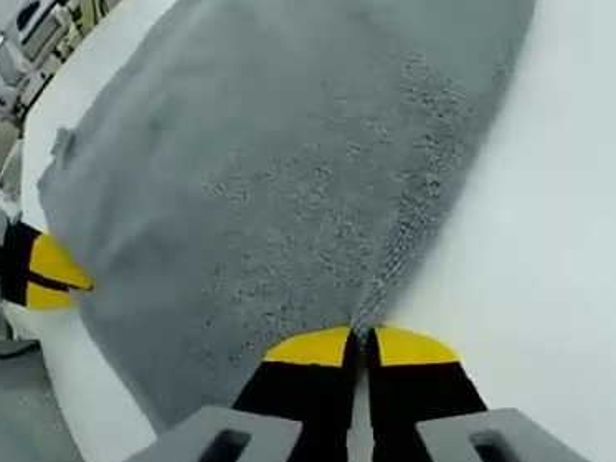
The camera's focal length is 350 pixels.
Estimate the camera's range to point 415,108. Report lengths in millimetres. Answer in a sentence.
The camera sees point 415,108 at a depth of 138 mm.
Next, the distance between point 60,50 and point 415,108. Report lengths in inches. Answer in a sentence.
The segment joining point 60,50 and point 415,108 has a length of 161.8 in.
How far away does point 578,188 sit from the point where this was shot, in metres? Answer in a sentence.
The camera is separated from point 578,188 by 0.106 m.
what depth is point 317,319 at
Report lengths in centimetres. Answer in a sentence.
The range from the camera to point 317,319 is 12.8 cm.
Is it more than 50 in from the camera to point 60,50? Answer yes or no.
Yes
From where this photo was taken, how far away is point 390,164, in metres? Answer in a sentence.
Point 390,164 is at a depth of 0.135 m.
